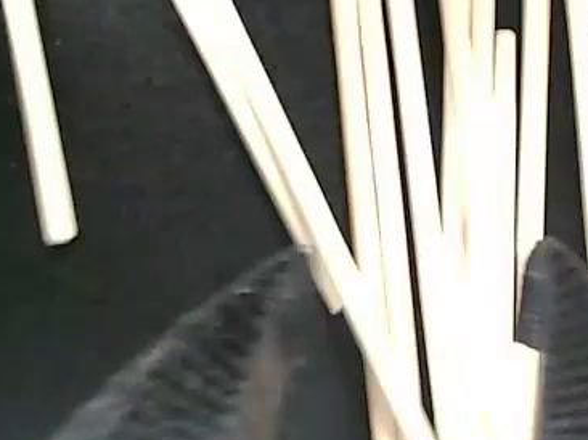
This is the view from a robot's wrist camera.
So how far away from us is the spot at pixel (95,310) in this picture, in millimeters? 162 millimeters or so.
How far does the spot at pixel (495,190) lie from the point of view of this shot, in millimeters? That's 167 millimeters.
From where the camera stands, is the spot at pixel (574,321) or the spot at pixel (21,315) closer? That's the spot at pixel (574,321).
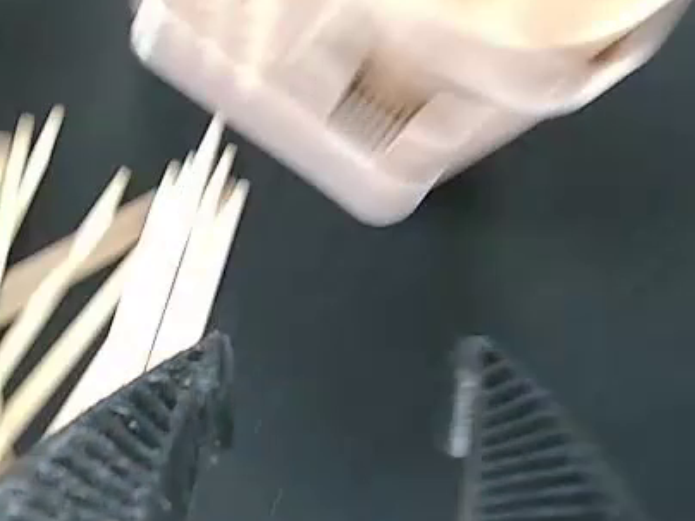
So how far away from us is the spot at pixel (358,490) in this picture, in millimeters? 311 millimeters or so.
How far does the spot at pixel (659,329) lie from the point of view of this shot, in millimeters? That's 338 millimeters.
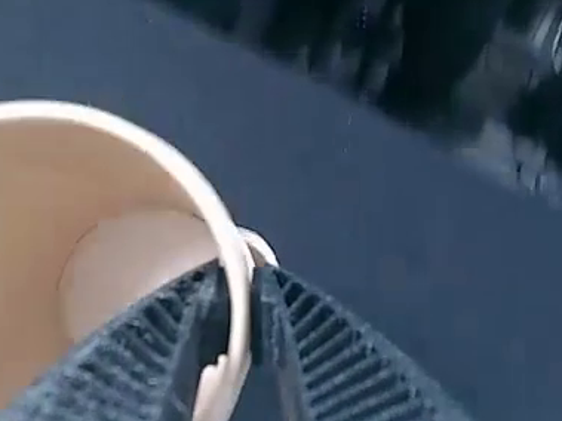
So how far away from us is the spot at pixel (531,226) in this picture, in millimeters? 439 millimeters or so.
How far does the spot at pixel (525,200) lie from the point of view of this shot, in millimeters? That's 447 millimeters.
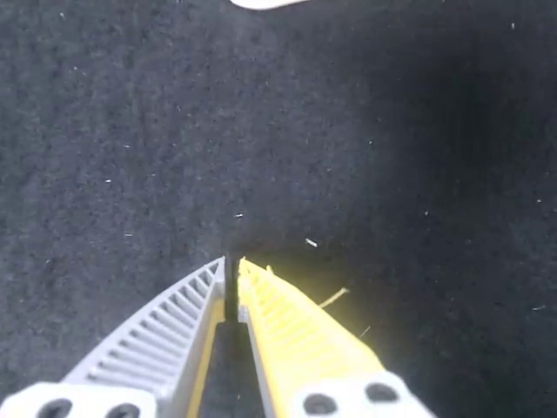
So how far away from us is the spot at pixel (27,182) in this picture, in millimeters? 137 millimeters or so.
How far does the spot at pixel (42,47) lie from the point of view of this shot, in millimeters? That's 142 millimeters.
